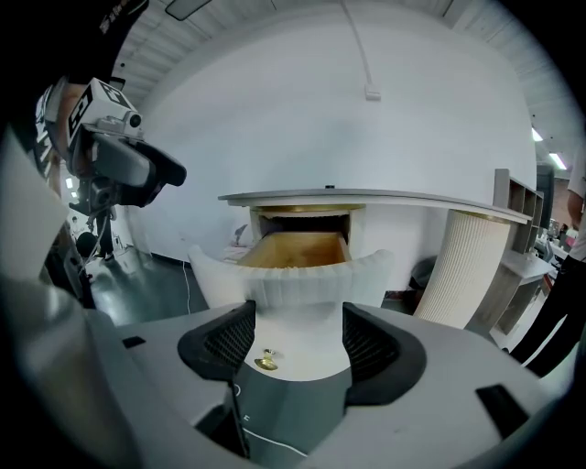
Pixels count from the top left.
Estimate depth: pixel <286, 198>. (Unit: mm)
217 millimeters
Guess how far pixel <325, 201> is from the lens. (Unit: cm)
21.4 centimeters
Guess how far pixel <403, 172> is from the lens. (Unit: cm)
61.5 centimeters
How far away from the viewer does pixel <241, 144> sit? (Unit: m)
0.807 meters
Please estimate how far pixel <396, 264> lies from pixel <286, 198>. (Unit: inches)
36.0 inches
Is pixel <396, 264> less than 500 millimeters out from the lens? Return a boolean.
false
